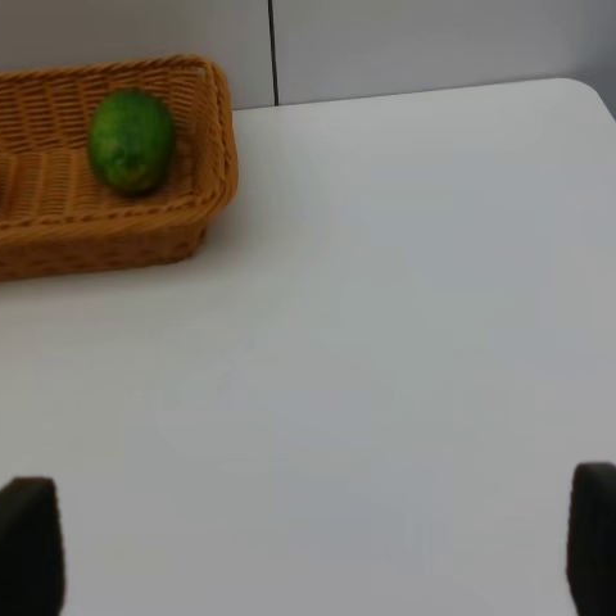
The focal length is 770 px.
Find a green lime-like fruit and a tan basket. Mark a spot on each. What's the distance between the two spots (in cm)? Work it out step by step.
Green lime-like fruit: pixel (132, 122), depth ≈ 49.0 cm
Tan basket: pixel (53, 223), depth ≈ 44.6 cm
Offset in the image plane ≈ 7.8 cm
Depth offset = 49.0 - 44.6 = 4.4 cm
Distance = √(offset in the image plane² + depth offset²) = √(7.8² + 4.4²) = 9.0 cm
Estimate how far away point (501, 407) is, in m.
0.411
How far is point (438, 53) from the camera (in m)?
0.597
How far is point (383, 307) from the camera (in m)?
0.467
